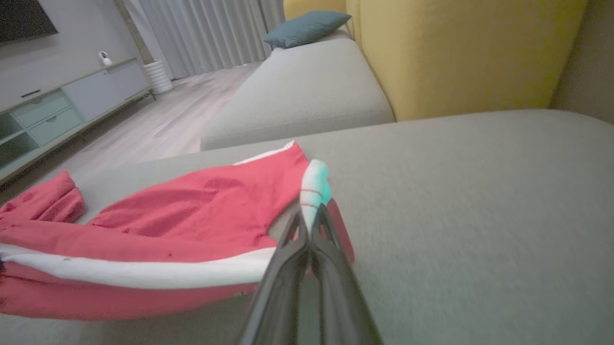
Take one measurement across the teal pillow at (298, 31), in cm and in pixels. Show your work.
Real span ~ 52.8 cm
Edge pixels: (269, 43), (344, 13)
Apparent span = sqrt((344 - 269)**2 + (43 - 13)**2) = 81 px
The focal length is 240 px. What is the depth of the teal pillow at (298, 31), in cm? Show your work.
Depth = focal length * real span / apparent span = 240 * 52.8 / 81 = 156.4 cm
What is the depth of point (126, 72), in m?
2.47
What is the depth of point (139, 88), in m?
2.62
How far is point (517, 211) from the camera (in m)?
0.23
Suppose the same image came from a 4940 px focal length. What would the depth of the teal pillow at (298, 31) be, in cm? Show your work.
Depth = focal length * real span / apparent span = 4940 * 52.8 / 81 = 3220.1 cm
